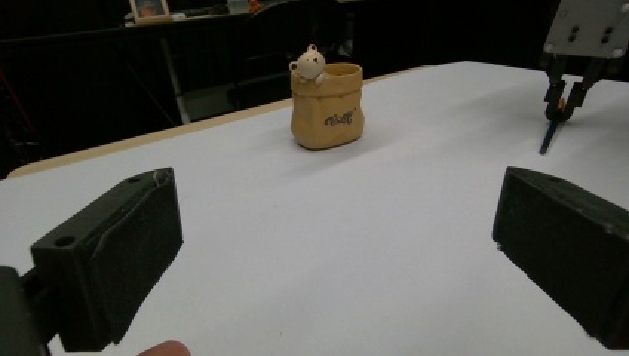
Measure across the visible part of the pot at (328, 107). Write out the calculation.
Actual size ≈ 7.3 cm
Edge pixels: (292, 98), (360, 95)
Size in pixels = √((360 − 292)² + (98 − 95)²) = 68 px
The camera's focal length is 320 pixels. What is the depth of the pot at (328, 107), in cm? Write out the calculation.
Distance from the camera = focal length × actual size ÷ size in pixels = 320 × 7.3 ÷ 68 = 34.4 cm
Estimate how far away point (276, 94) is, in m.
1.360
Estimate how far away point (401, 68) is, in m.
1.560
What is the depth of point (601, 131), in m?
0.342
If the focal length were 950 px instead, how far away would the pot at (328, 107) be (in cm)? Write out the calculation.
Distance from the camera = focal length × actual size ÷ size in pixels = 950 × 7.3 ÷ 68 = 102.0 cm
